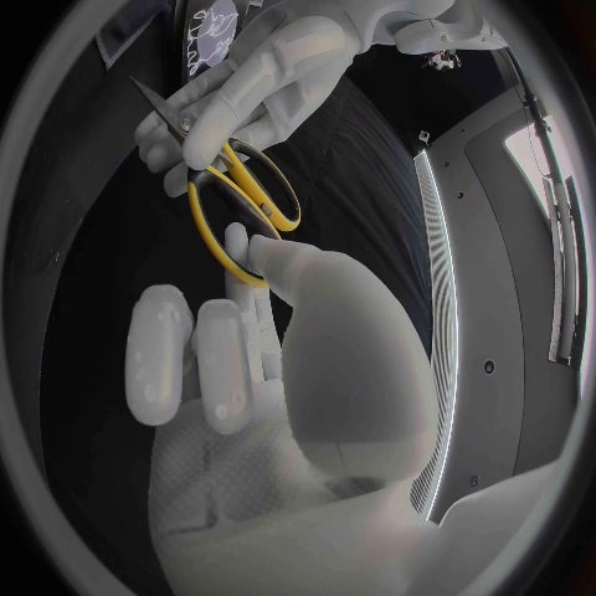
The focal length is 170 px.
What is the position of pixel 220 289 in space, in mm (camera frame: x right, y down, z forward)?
(-195, -15, 425)

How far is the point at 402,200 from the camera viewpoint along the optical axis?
3.708 ft

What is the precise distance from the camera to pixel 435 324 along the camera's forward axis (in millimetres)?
1082

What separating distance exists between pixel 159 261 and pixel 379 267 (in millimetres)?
925

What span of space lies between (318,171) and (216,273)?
578mm

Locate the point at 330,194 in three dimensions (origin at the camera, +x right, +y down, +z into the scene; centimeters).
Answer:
(17.2, -37.3, 69.4)

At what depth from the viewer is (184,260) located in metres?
0.38

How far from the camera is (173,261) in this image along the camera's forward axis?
1.204 feet

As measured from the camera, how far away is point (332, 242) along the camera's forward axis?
0.66 meters

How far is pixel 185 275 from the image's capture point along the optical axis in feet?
1.25

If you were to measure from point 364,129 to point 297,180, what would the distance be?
3.289 feet

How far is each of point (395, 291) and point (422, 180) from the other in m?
1.61

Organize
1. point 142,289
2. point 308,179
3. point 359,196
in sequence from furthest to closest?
point 359,196 → point 308,179 → point 142,289

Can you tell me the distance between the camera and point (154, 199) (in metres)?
0.35

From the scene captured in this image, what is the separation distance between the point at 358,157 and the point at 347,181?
291 mm

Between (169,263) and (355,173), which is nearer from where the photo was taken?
(169,263)

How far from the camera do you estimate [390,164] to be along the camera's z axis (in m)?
1.15

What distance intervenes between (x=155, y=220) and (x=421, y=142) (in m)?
2.87

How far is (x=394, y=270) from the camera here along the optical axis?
34.91 inches

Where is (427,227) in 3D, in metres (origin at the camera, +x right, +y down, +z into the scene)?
(1.385, -0.570, 1.334)

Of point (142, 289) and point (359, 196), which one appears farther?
point (359, 196)

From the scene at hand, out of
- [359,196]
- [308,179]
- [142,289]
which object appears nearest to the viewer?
[142,289]

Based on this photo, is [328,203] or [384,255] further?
[384,255]
